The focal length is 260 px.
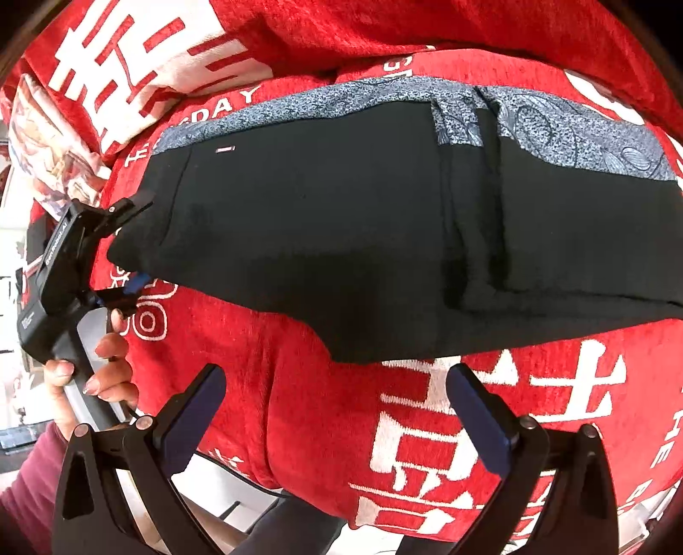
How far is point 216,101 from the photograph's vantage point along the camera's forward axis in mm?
249

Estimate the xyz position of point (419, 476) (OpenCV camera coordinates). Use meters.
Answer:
(0.060, 0.135, 0.148)

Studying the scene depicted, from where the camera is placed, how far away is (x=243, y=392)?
22.0cm

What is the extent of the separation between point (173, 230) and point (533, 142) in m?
0.304

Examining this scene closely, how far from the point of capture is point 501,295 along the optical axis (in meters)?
0.126

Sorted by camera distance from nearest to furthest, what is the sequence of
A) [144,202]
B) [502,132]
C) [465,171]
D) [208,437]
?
[502,132]
[465,171]
[144,202]
[208,437]

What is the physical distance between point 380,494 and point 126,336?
35.4cm

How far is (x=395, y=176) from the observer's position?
6.01 inches

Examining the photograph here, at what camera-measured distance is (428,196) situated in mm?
144

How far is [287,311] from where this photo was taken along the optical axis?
17.4cm

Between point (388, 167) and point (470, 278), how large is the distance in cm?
8.7

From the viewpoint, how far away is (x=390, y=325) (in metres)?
0.148

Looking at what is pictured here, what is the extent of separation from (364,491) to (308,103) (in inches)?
12.47

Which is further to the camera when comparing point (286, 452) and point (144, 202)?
point (286, 452)

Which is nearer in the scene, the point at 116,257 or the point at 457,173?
the point at 457,173

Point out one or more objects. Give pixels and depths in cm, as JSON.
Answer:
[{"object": "red blanket", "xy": [307, 384], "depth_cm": 18.8}]

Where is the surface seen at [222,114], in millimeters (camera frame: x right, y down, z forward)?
(-138, -213, 244)

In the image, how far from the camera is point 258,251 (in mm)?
187
